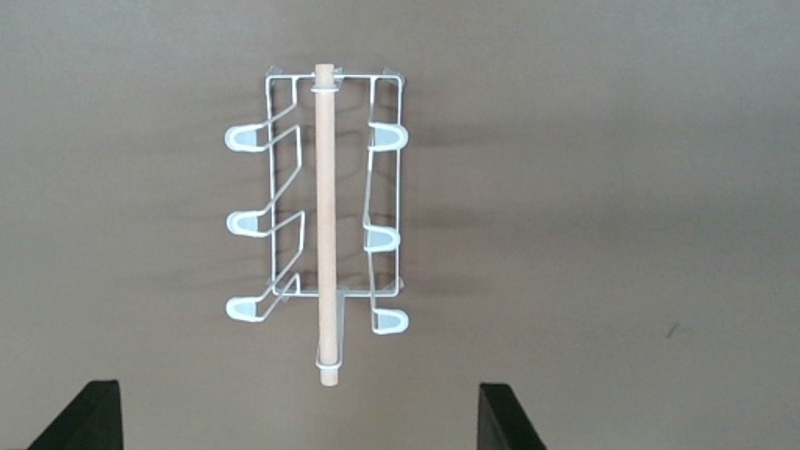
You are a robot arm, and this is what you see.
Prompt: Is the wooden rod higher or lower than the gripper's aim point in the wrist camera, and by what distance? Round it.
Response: A correction of 12 cm up.

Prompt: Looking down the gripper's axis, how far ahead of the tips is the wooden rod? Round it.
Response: About 27 cm, forward only.

